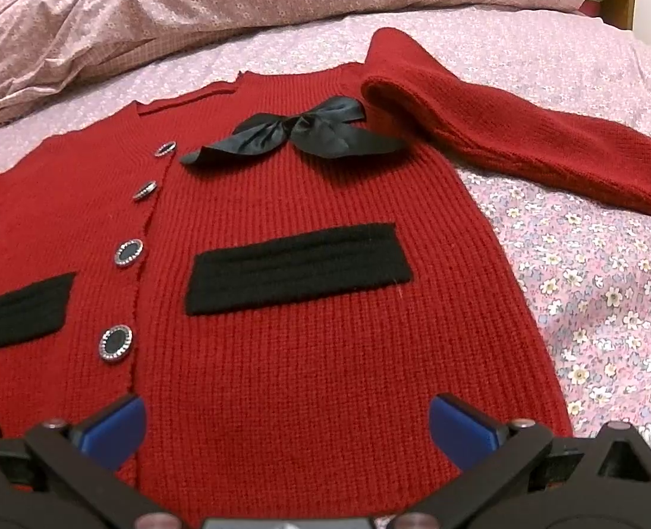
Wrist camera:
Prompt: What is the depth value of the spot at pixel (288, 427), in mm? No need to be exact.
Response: In this image, the depth of the spot at pixel (288, 427) is roughly 181 mm.

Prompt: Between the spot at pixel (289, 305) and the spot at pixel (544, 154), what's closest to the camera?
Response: Of the two, the spot at pixel (289, 305) and the spot at pixel (544, 154), the one nearest the camera is the spot at pixel (289, 305).

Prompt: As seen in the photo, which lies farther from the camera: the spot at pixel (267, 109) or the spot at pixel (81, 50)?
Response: Of the spot at pixel (267, 109) and the spot at pixel (81, 50), the one with the larger depth is the spot at pixel (81, 50).

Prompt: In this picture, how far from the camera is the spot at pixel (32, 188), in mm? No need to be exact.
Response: The scene depth at the spot at pixel (32, 188) is 370 mm.

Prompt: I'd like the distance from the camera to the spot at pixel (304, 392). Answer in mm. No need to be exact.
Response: The spot at pixel (304, 392) has a depth from the camera of 191 mm.

